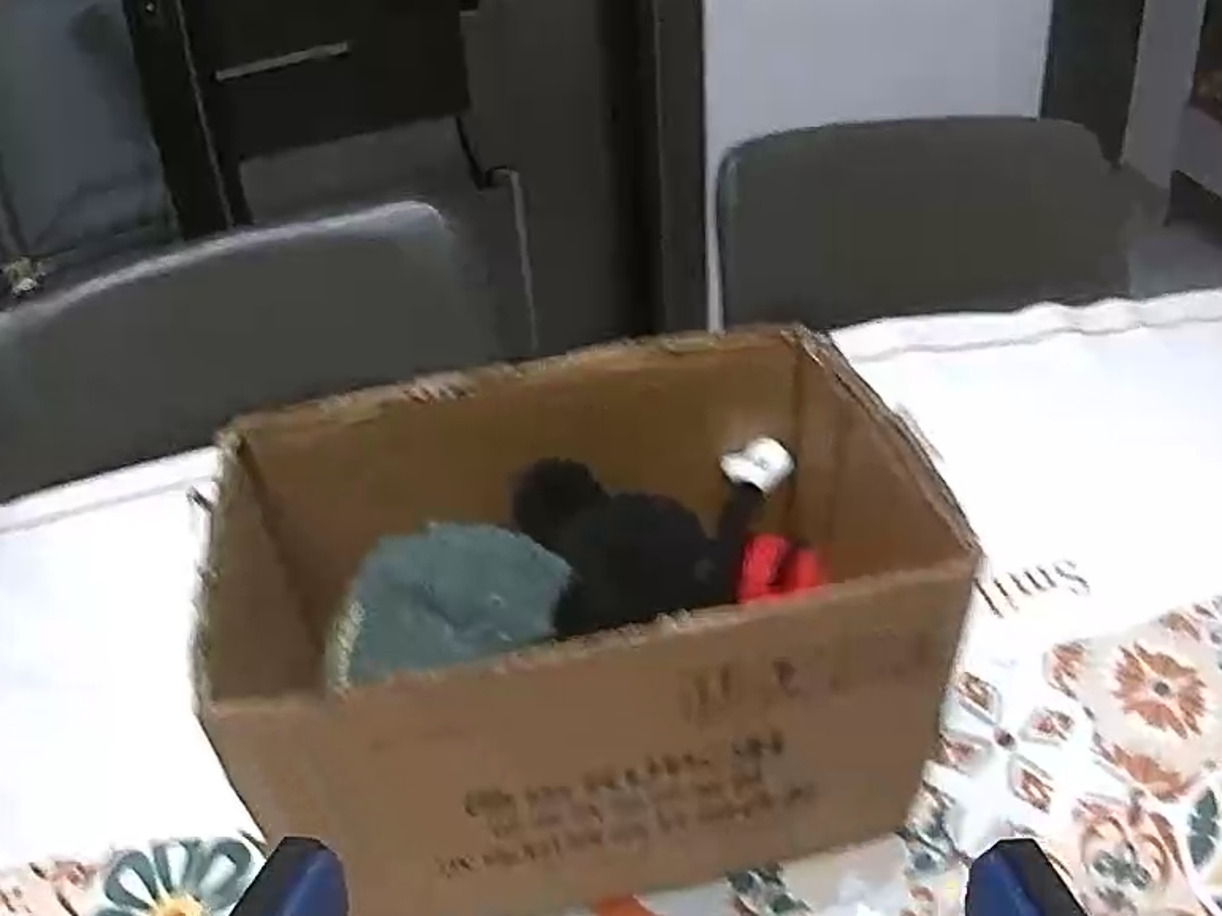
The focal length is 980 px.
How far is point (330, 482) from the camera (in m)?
0.36
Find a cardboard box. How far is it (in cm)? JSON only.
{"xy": [671, 751], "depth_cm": 28.9}
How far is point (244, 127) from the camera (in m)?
2.74
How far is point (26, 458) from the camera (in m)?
0.56
